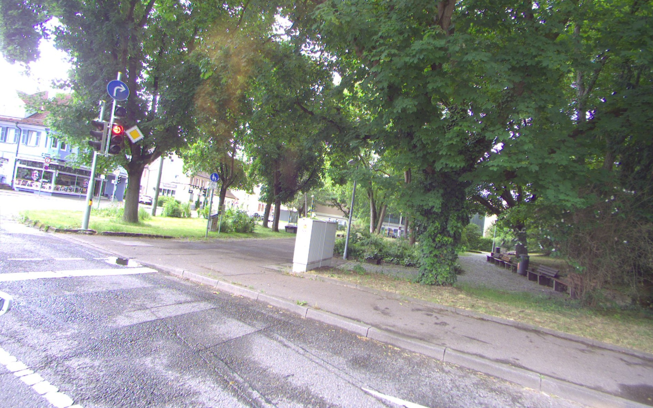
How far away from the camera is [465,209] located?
8.63m

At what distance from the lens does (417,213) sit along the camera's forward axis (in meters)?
8.91

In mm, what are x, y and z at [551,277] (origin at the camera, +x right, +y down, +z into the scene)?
(9666, 2698, 14540)

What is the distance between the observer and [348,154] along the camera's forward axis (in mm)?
11375

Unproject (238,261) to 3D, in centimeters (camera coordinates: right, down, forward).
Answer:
(-253, 131, 953)

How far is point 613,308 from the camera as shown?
8734mm

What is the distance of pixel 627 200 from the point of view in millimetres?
6969

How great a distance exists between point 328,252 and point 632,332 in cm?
687

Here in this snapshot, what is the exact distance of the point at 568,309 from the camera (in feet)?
25.6

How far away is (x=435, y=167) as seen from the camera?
6907 millimetres

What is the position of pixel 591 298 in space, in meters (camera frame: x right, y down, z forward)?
(6.14, 1.91, 7.84)

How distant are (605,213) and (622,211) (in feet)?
2.36

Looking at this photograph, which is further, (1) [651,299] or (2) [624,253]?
(1) [651,299]

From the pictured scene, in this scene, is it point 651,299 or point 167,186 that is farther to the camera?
point 167,186

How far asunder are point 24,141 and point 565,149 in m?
49.0

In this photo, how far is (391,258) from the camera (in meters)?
15.5

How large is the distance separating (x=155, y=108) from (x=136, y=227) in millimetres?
5037

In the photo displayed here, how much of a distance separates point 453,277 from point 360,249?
6.70 m

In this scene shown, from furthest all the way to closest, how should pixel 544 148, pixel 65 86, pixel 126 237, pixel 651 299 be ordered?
pixel 65 86
pixel 126 237
pixel 651 299
pixel 544 148

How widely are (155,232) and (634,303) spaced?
1641 centimetres

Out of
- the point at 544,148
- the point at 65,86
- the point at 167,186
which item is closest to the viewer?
the point at 544,148

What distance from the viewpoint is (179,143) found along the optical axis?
14604 millimetres

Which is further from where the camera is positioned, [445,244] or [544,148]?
[445,244]
